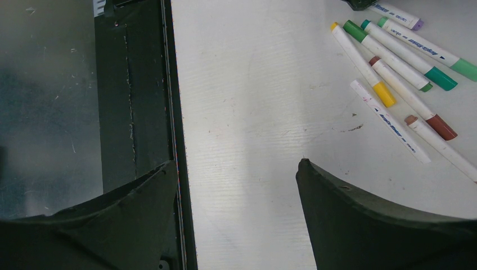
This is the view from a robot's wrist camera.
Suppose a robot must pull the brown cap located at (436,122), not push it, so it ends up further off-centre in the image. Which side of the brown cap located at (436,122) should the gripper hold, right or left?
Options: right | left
right
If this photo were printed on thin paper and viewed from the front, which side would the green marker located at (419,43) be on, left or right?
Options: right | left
right
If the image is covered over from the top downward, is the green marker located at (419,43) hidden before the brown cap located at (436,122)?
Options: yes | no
yes
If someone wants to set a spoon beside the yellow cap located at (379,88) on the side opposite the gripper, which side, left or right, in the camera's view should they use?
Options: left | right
right
